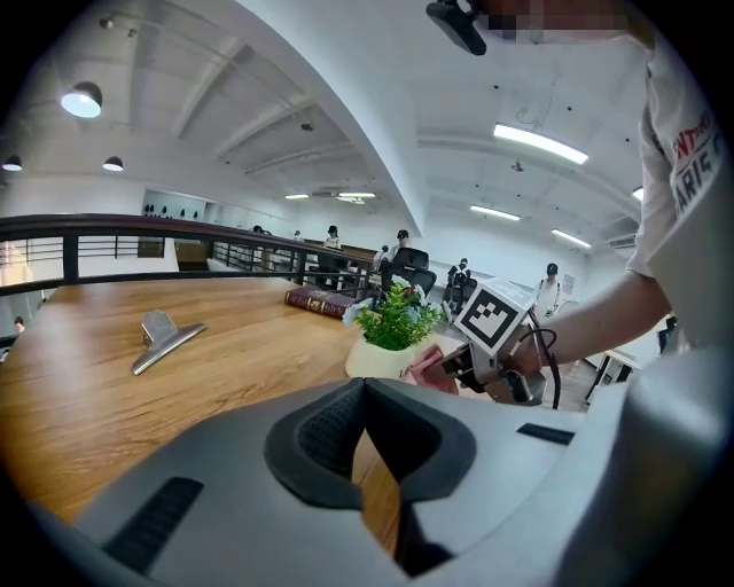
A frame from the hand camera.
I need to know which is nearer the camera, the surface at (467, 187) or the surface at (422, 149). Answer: The surface at (422, 149).
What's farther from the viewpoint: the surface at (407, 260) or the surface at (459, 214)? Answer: The surface at (459, 214).
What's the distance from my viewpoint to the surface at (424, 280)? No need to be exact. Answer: 5 feet.
